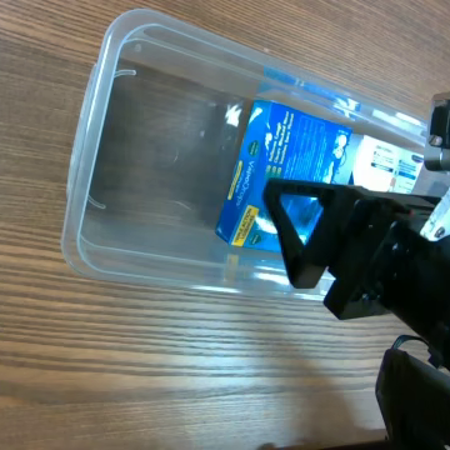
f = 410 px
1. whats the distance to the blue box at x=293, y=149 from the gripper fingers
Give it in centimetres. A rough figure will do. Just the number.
24
